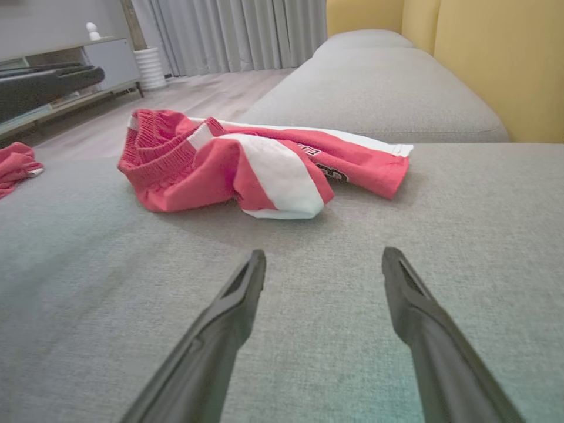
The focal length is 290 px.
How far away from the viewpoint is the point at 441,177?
0.841ft

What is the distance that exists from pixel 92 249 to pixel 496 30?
0.897 meters

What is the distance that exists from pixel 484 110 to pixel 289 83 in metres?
0.492

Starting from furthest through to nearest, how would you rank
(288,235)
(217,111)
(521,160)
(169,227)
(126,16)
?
(126,16), (217,111), (521,160), (169,227), (288,235)

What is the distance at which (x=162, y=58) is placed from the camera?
12.173 ft

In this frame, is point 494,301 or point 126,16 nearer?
point 494,301

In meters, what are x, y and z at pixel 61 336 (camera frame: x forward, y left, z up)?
(0.173, 0.126, -0.072)

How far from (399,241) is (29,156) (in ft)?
1.661

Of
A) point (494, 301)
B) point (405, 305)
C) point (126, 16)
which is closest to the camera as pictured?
point (405, 305)

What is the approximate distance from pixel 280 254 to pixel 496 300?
0.130 meters

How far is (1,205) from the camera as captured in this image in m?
0.344

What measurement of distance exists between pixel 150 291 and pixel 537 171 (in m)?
0.343

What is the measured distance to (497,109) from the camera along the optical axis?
60.0 centimetres

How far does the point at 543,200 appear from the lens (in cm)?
20.6

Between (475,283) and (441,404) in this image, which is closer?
(441,404)

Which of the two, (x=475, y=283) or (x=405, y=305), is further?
(x=475, y=283)

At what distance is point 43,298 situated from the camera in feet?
0.659

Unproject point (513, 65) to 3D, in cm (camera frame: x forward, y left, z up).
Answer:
(54.9, -47.4, 30.3)

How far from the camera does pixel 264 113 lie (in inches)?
24.47

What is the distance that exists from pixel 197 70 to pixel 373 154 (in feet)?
13.019

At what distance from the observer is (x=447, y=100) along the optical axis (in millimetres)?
551

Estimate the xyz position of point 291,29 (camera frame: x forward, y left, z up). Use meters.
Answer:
(3.265, -0.114, 1.966)

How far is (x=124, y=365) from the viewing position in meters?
0.150
